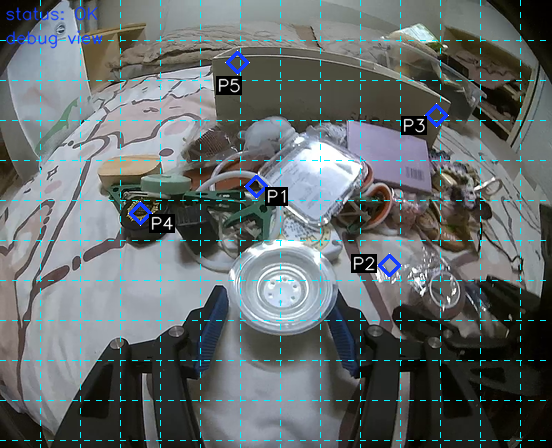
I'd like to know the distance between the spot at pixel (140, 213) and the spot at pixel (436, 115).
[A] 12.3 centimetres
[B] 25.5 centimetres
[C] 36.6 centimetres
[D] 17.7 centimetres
[C] 36.6 centimetres
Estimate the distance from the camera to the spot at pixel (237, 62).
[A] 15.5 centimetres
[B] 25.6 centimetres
[A] 15.5 centimetres
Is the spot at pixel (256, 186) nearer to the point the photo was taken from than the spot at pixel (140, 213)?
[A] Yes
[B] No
[B] No
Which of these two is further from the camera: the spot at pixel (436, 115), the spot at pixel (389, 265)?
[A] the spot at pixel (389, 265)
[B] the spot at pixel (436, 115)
[B] the spot at pixel (436, 115)
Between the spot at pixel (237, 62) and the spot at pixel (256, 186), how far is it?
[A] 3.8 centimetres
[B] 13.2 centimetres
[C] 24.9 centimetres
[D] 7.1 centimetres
[B] 13.2 centimetres
